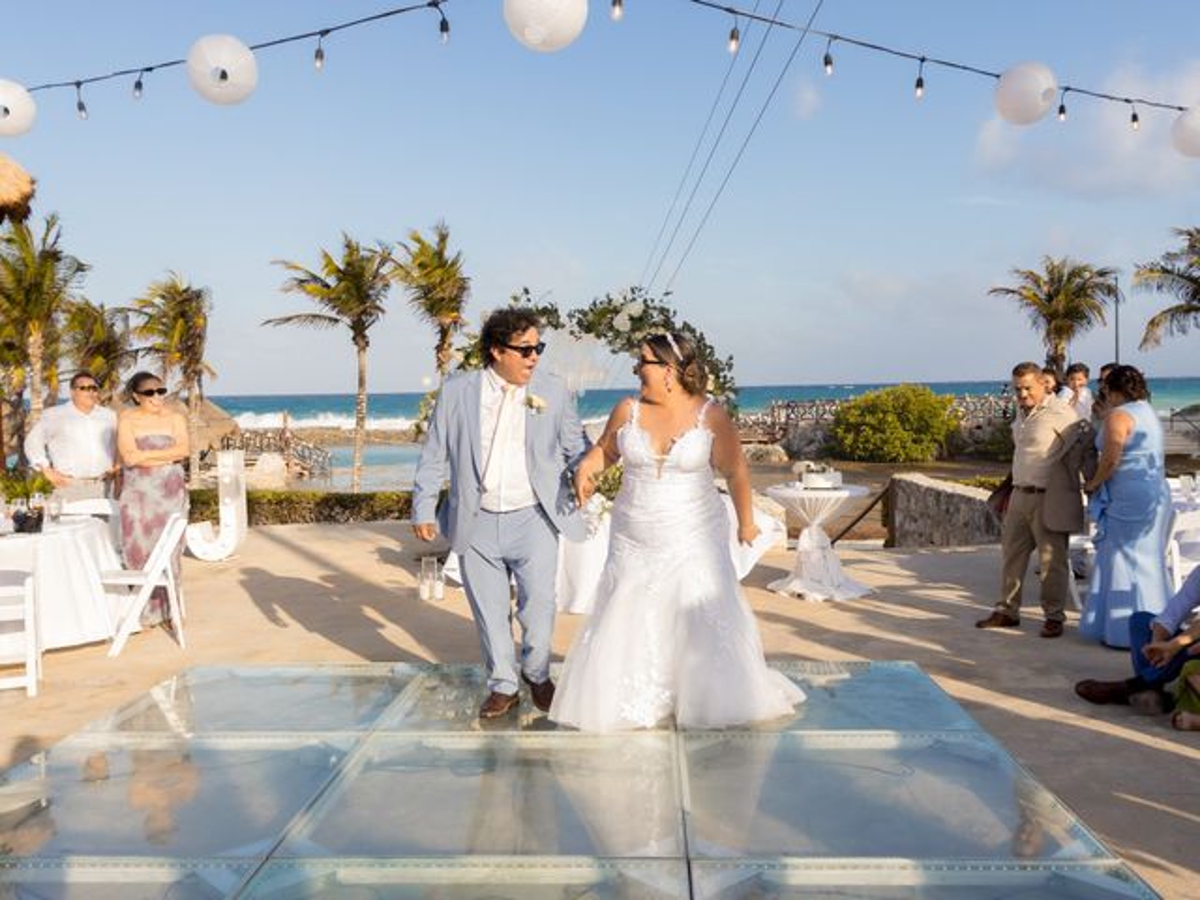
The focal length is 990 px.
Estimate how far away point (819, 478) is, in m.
9.09
